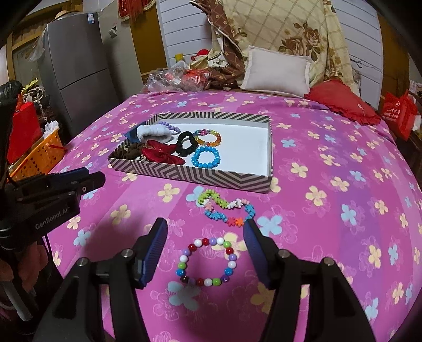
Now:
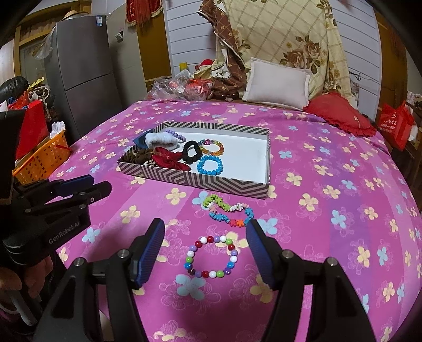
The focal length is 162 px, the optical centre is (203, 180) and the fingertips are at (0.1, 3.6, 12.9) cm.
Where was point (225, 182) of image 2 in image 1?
[222, 176]
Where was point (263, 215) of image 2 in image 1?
[266, 212]
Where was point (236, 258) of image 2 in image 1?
[235, 264]
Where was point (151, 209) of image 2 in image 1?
[142, 208]
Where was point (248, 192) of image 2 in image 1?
[248, 186]
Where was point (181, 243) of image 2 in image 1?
[173, 246]
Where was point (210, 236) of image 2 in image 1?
[205, 238]
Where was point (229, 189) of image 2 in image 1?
[227, 183]
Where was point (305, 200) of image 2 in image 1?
[312, 193]
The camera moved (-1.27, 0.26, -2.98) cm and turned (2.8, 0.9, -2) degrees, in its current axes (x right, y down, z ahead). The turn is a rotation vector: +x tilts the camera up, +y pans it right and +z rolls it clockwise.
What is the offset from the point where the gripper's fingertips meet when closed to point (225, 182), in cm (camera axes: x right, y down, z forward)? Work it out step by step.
Match in image 1: (222, 176)
Lens distortion: small
Corrected for the turn = (222, 176) rotated by (-2.8, -0.9, 2) degrees = (219, 185)
Parallax in x = 219 - 225 = -6 px, too small to triangulate
Estimated depth ≈ 26.7 cm
Right of the camera ≈ 3.6 cm
Down from the camera ≈ 0.5 cm
From the fingertips = (right, down, depth) - fingertips = (3.6, 0.5, 26.7) - (0.1, 3.6, 12.9) = (3.5, -3.1, 13.8) cm
Between the fingers? no
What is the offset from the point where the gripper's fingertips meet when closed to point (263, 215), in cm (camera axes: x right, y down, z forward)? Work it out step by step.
Match in image 1: (266, 212)
Lens distortion: small
Corrected for the turn = (266, 212) rotated by (-2.8, -0.9, 2) degrees = (262, 222)
Parallax in y = 222 - 215 = 7 px, too small to triangulate
Estimated depth ≈ 24.2 cm
Right of the camera ≈ 9.7 cm
Down from the camera ≈ 5.7 cm
From the fingertips = (right, down, depth) - fingertips = (9.7, 5.7, 24.2) - (0.1, 3.6, 12.9) = (9.6, 2.1, 11.3) cm
Between the fingers? no
